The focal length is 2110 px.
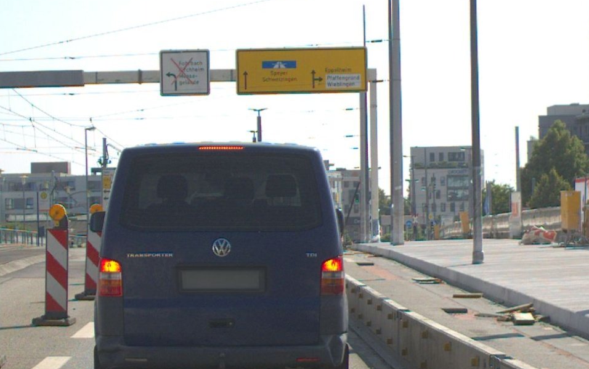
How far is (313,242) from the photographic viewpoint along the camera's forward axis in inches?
586

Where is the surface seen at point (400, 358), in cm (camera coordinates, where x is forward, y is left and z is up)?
(2065, -104, -170)

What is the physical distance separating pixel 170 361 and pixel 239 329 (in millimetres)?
526

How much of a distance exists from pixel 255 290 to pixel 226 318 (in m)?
0.34

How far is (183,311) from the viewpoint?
14.8 metres

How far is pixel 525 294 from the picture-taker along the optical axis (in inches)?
1302

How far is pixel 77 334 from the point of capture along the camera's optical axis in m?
24.1

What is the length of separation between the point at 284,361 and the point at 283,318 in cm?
31

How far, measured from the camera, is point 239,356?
48.4 feet

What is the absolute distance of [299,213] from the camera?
1490cm

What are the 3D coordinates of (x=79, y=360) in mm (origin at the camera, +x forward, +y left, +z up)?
(20311, 2073, -1680)

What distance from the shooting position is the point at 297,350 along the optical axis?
14828 millimetres

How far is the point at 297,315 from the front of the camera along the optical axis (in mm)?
14854

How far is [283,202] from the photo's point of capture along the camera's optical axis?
48.8 feet

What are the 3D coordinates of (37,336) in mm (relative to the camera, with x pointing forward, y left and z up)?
(24014, 2936, -1724)
